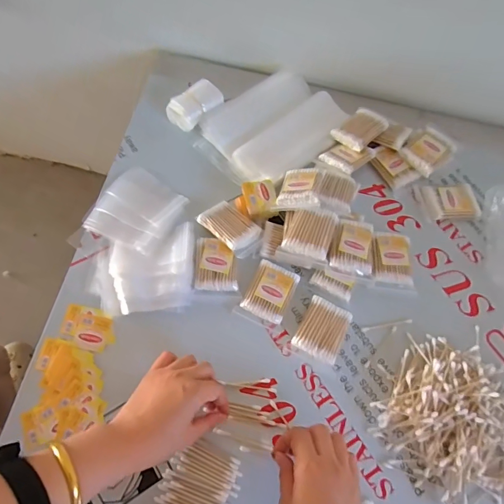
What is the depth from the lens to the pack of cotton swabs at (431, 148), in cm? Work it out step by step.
Edges: (443, 133), (413, 168)
Physical span across the line of sight: about 7.0 cm
Span in the image = sqrt((443 - 413)^2 + (168 - 133)^2) = 46 px
Focal length: about 410 px
Distance from the camera = focal length * physical span / span in the image = 410 * 7.0 / 46 = 62.4 cm
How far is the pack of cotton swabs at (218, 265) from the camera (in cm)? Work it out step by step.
Edges: (214, 237), (214, 292)
Physical span across the line of sight: about 7.3 cm
Span in the image = 292 - 237 = 55 px
Distance from the camera = focal length * physical span / span in the image = 410 * 7.3 / 55 = 54.4 cm
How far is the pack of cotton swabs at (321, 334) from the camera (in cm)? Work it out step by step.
Edges: (335, 304), (310, 356)
Physical span across the line of sight: about 7.3 cm
Span in the image = sqrt((335 - 310)^2 + (356 - 304)^2) = 58 px
Distance from the camera = focal length * physical span / span in the image = 410 * 7.3 / 58 = 51.6 cm
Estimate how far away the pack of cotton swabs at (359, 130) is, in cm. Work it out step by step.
Edges: (342, 144), (377, 113)
Physical span across the line of sight: about 7.3 cm
Span in the image = sqrt((377 - 342)^2 + (144 - 113)^2) = 47 px
Distance from the camera = focal length * physical span / span in the image = 410 * 7.3 / 47 = 63.7 cm
